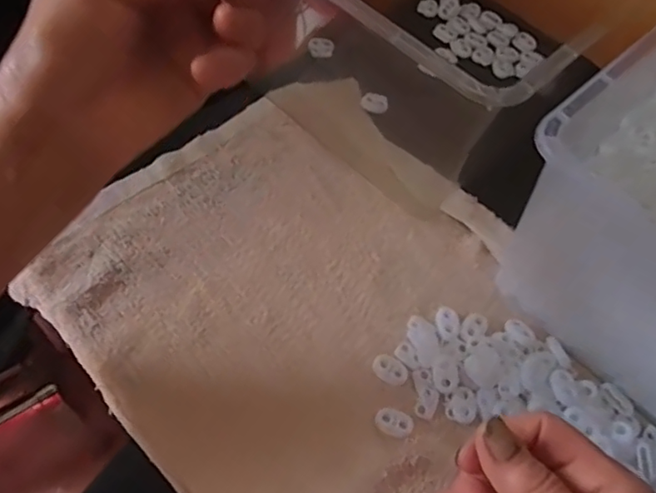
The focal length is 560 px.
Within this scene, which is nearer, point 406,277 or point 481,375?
point 481,375

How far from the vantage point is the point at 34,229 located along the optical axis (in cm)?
25.5

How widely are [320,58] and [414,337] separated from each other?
0.263 meters

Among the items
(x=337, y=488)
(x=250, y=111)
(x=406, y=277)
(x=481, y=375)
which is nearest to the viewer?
(x=337, y=488)

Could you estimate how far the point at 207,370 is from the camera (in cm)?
33.6

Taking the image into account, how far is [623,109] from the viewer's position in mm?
387

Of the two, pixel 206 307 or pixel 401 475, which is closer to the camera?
pixel 401 475

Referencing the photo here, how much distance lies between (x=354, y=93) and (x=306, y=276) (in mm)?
179

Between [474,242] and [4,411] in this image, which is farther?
[4,411]

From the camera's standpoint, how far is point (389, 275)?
0.383 meters

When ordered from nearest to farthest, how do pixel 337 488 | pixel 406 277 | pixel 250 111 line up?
1. pixel 337 488
2. pixel 406 277
3. pixel 250 111

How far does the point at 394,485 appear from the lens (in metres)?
0.310

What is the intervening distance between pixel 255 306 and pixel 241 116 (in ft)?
0.551

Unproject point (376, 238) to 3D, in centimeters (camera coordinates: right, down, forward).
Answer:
(3.5, -0.6, 39.7)

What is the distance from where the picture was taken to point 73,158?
24.0 cm

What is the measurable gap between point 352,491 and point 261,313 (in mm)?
119

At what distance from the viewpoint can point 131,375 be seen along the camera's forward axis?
0.329m

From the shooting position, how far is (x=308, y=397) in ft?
1.087

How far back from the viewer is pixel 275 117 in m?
0.445

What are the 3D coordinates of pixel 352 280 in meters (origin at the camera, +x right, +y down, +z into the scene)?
(0.017, 0.023, 0.377)

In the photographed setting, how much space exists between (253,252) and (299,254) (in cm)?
3.1

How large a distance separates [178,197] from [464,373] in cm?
22.7

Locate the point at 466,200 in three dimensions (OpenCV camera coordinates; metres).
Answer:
(0.102, -0.034, 0.411)
